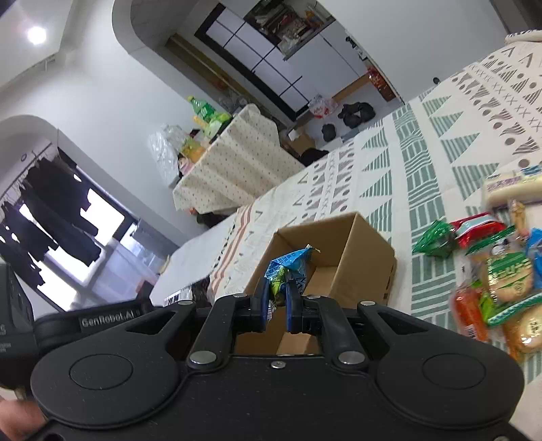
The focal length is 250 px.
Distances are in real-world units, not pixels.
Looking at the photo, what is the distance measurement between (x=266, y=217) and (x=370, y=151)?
0.351m

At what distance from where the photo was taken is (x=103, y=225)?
2418 millimetres

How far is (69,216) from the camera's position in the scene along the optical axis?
5.297 feet

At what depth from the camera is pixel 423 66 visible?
1.037 metres

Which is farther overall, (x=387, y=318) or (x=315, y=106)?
(x=315, y=106)

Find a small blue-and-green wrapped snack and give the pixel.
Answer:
(288,268)

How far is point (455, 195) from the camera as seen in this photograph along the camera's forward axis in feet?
0.860

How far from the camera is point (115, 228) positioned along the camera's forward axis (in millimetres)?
2517

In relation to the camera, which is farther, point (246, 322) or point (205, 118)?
point (205, 118)

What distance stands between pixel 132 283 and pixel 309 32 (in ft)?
10.887

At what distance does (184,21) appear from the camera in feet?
7.804

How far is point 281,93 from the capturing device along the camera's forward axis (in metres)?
3.024

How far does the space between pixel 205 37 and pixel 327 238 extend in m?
3.485

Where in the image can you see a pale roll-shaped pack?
(512, 187)

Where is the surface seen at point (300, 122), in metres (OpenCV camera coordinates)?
(0.275, -1.236, 2.944)

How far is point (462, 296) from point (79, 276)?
2.970 metres

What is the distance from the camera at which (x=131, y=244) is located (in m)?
2.558

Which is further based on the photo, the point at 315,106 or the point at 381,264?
the point at 315,106

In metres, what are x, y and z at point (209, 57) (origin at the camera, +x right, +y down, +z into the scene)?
(-0.921, -2.238, 2.797)
